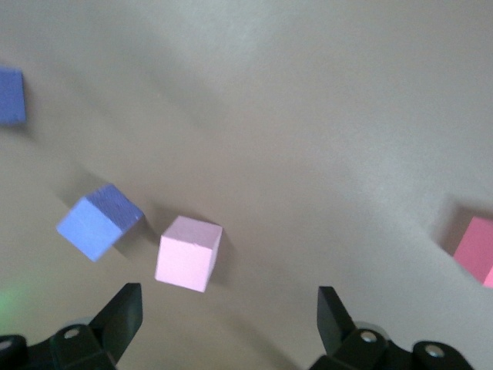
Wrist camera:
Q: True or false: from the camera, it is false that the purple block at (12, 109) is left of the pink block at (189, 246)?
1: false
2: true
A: 1
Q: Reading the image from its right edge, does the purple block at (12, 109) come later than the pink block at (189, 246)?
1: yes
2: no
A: 1
